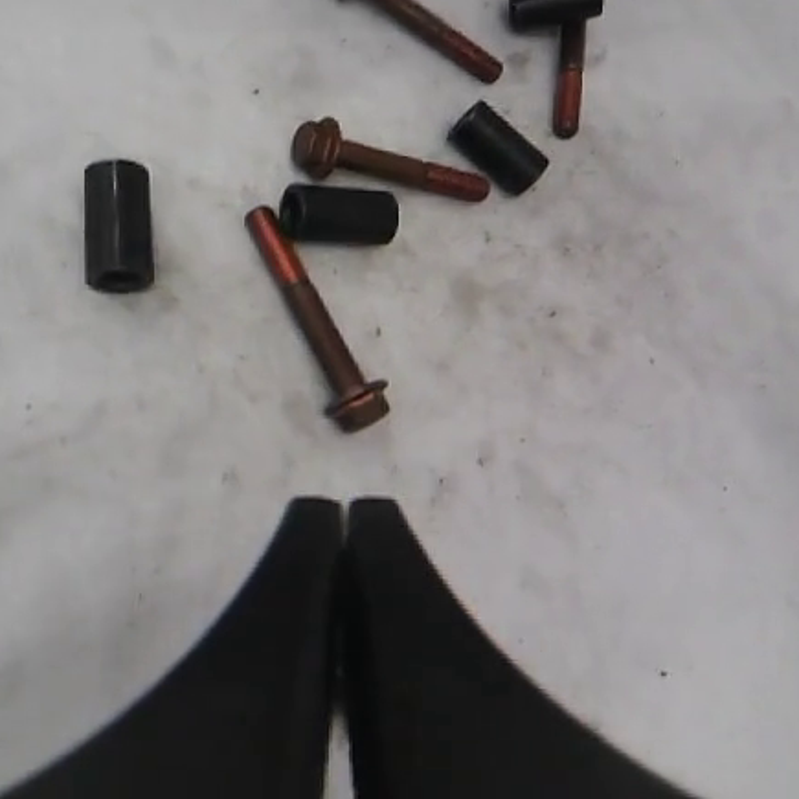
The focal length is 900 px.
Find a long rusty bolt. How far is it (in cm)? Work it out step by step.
Location: (360, 405)
Endpoints: (257, 249), (373, 423)
Size in the image = sqrt((373 - 257)**2 + (423 - 249)**2) = 209 px
Real size ~ 6.4 cm
Distance = focal length * real size / size in the image = 900 * 6.4 / 209 = 27.6 cm
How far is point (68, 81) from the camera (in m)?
0.269
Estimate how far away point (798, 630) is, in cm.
31.1
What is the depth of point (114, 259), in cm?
23.6
